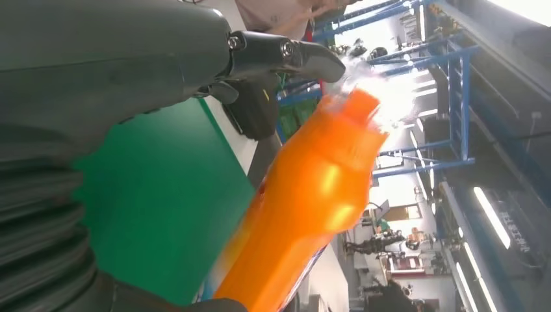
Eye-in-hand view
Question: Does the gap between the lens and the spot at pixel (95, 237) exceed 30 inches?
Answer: no

